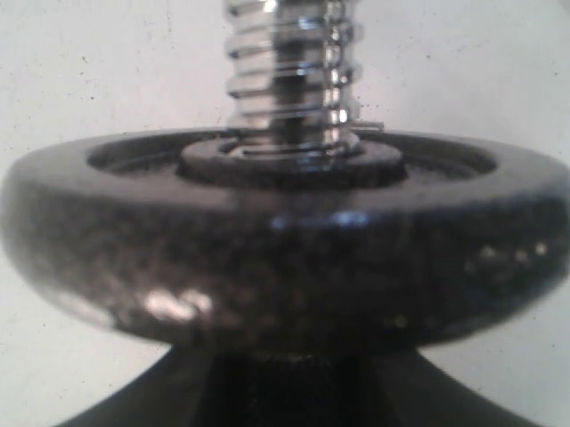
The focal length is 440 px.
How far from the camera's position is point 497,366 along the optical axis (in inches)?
6.42

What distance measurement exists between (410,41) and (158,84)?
9.5cm

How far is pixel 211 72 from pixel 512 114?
0.115 meters

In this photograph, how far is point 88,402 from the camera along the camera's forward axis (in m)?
0.149

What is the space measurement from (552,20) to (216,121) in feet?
0.451

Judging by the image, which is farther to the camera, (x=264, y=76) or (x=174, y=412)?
(x=264, y=76)

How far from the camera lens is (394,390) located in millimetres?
66

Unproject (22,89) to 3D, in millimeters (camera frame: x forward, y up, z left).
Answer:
(150, 35, 88)

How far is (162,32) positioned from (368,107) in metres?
0.079

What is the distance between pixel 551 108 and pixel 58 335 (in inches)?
7.78

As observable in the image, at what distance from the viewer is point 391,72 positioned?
0.541 feet

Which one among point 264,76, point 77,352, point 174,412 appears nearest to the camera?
point 174,412

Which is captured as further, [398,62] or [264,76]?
[398,62]

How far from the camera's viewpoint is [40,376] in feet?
0.484

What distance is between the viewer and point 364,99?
0.163 metres

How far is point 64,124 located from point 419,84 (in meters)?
0.128

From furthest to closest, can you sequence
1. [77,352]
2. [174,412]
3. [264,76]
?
[77,352] → [264,76] → [174,412]

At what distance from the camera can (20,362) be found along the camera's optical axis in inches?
5.79

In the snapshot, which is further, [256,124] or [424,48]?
[424,48]

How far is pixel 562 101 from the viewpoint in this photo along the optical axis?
0.564ft

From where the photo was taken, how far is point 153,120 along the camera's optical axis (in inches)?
6.06

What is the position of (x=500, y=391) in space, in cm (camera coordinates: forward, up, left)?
(16.3, -7.3, -8.0)

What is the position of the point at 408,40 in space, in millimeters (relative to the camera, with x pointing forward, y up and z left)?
(167, 58, -47)
